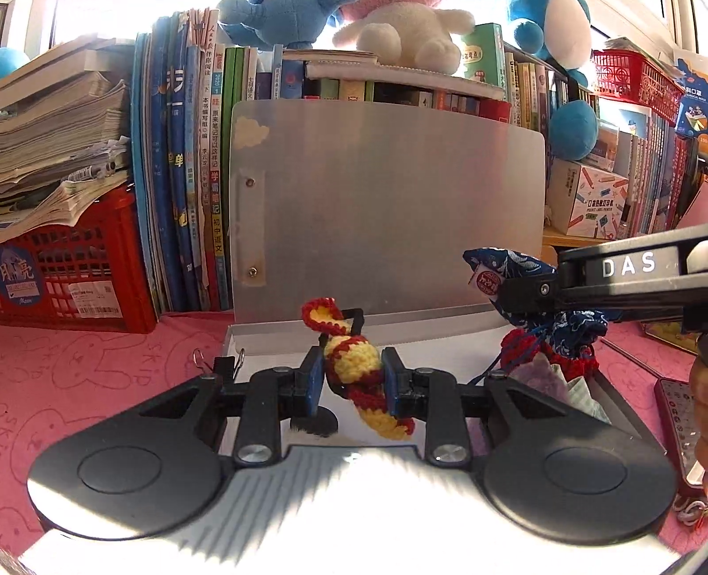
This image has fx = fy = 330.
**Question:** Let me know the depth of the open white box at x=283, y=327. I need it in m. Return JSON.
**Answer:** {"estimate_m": 0.264}

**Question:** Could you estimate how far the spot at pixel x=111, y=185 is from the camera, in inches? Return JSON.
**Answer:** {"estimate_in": 7.9}

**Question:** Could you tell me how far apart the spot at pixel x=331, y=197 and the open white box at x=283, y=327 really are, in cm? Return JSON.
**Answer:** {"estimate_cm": 11.6}

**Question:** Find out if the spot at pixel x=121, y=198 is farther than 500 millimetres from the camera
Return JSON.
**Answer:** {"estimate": false}

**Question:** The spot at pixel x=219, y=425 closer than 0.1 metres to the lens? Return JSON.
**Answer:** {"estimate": true}

